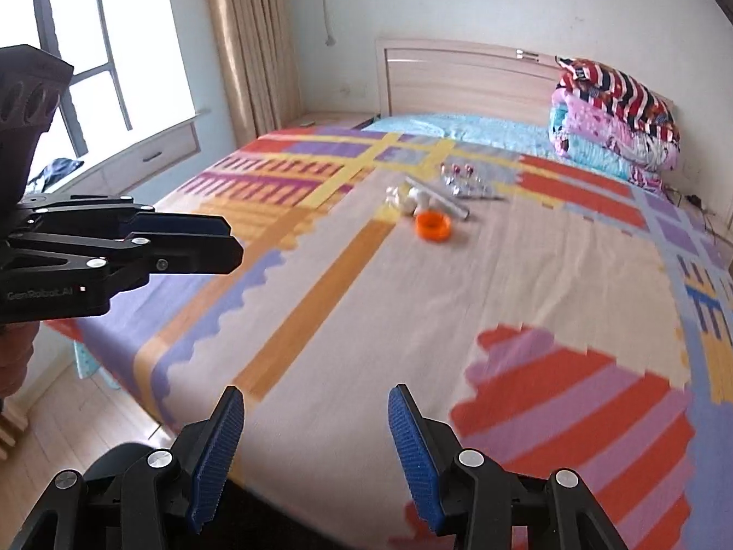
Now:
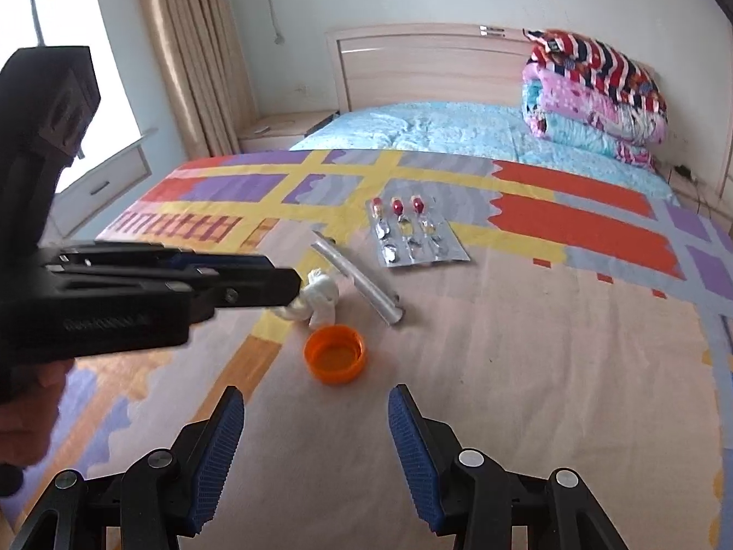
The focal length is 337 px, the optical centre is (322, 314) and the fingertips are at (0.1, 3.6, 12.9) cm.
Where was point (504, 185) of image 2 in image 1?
[526, 167]
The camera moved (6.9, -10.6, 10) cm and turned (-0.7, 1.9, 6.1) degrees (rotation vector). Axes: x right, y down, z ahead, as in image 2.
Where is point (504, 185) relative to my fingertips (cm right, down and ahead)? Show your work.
In image 1: (526, 167)
Lens distortion: too large to triangulate
Depth ≈ 25.7 cm
Right of the camera ≈ 16.5 cm
Down from the camera ≈ -11.7 cm
Offset = (right, down, depth) - fingertips = (16.5, -11.7, 25.7) - (0.1, 3.6, 12.9) = (16.4, -15.3, 12.8) cm
Is that point where the fingertips would close? no
